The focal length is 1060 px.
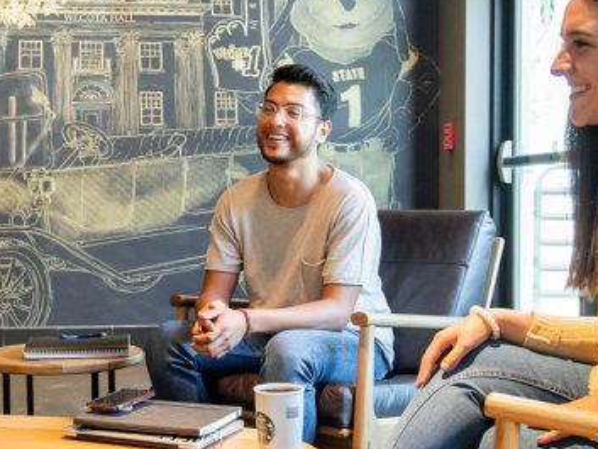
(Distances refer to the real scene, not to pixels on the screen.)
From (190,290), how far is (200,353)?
2.66m

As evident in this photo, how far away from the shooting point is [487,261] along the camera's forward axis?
3.19 meters

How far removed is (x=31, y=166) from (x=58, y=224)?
12.7 inches

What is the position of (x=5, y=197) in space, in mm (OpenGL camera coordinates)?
(-1483, 137, -5270)

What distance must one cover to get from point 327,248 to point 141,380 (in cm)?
225

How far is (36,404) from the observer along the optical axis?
14.3ft

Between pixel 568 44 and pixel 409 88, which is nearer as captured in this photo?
pixel 568 44

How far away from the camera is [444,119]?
5.38 meters

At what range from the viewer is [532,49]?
16.0ft

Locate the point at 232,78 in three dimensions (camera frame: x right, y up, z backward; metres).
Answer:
(-0.34, 0.74, -5.38)

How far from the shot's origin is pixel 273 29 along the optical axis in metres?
5.39

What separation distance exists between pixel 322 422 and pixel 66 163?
301 cm

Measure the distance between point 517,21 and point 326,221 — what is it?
2.42 metres

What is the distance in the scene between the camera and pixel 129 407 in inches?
81.8

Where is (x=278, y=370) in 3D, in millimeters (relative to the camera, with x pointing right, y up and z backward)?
(-50, -349, -2545)

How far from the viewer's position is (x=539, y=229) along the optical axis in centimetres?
486

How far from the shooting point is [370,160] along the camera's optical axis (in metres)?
5.50

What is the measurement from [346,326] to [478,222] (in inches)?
23.0

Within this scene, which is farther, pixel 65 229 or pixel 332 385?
pixel 65 229

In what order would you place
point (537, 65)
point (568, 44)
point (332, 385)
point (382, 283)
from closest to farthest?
point (568, 44)
point (332, 385)
point (382, 283)
point (537, 65)

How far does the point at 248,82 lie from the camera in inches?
213

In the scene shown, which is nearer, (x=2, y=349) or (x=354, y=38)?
(x=2, y=349)

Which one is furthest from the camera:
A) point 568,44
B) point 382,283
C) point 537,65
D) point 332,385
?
point 537,65
